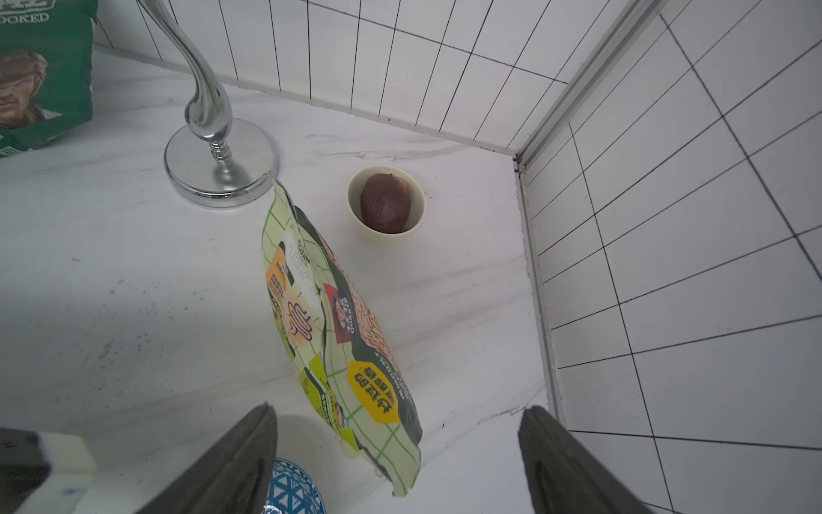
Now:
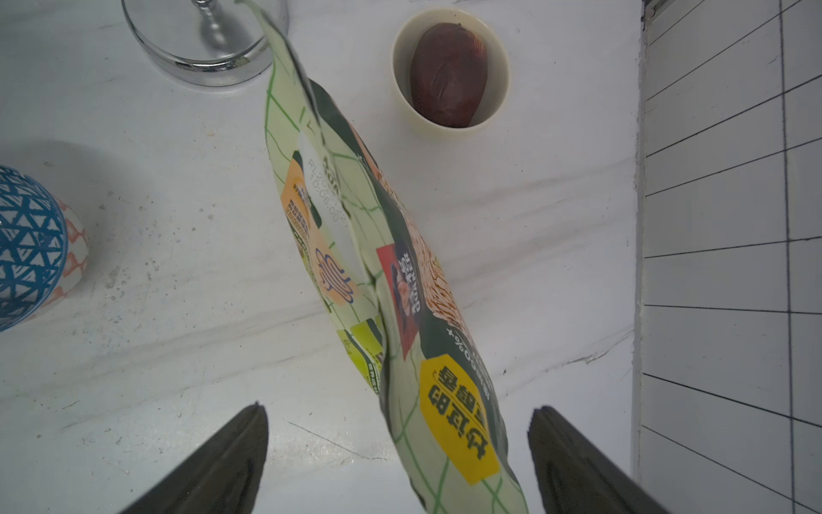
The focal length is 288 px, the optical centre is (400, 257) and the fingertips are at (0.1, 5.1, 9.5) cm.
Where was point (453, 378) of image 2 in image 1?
[373, 373]
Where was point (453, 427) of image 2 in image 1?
[368, 394]
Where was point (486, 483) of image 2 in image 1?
[388, 426]
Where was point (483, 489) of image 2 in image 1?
[385, 428]
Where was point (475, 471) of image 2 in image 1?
[381, 417]
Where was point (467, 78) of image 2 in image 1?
[396, 204]
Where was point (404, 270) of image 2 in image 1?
[343, 304]
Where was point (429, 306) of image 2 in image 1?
[362, 338]
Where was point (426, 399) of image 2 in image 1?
[352, 378]
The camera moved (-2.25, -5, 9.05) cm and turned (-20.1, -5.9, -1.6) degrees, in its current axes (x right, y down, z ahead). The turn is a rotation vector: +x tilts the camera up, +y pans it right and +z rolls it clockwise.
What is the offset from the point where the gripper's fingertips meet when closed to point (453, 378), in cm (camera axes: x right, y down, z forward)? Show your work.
In image 1: (373, 373)
Lens distortion: small
Corrected for the turn = (373, 373) rotated by (20.1, 5.9, 1.6) degrees = (402, 266)
Parallax in y = 266 − 378 = -112 px
Pixels from centre = 266 − 257 = 9 px
Depth = (focal length × move down − pixels from centre × move ahead) ÷ parallax = (288 × (-5) − 9 × 9.05) ÷ (-112) = (-1440 − 81.45) ÷ (-112) = -1521.45 ÷ (-112) = 13.6 cm
Right of the camera ≈ 2.5 cm
Down from the camera ≈ 5.3 cm
From the fingertips = (right, down, depth) − fingertips = (2.5, 5.3, 13.6) − (0.1, 5.1, 9.5) = (2.4, 0.2, 4.1) cm
Is that point where the fingertips would close? no
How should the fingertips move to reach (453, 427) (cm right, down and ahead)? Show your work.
In image 1: (368, 394)
Lens distortion: small
Corrected for the turn = (368, 394) rotated by (20.1, 5.9, 1.6) degrees = (398, 283)
Parallax in y = 283 − 427 = -144 px
Pixels from centre = 283 − 257 = 26 px
Depth = (focal length × move down − pixels from centre × move ahead) ÷ parallax = (288 × (-5) − 26 × 9.05) ÷ (-144) = (-1440 − 235.3) ÷ (-144) = -1675.3 ÷ (-144) = 11.6 cm
Right of the camera ≈ 2.1 cm
Down from the camera ≈ 6.4 cm
From the fingertips = (right, down, depth) − fingertips = (2.1, 6.4, 11.6) − (0.1, 5.1, 9.5) = (2.0, 1.3, 2.1) cm
Is that point where the fingertips would close? no
